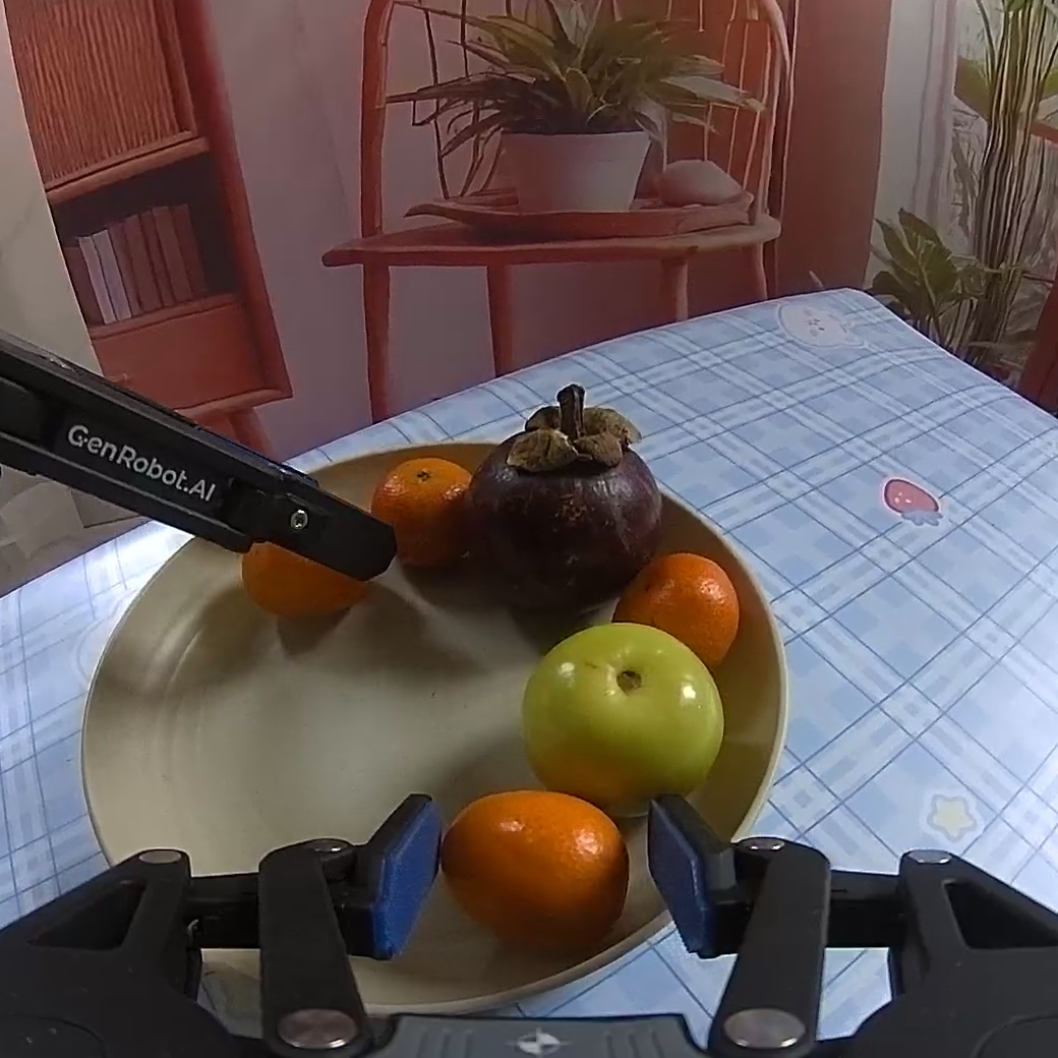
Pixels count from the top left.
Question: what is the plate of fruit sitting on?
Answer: it's sitting on a surface covered with a light blue and white cloth.

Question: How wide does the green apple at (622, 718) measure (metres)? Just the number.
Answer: 0.044

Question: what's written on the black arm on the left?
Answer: it says genrobot.ai in white letters.

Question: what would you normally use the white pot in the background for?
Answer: it's for growing a plant in.

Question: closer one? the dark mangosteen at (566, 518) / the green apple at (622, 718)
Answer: green apple

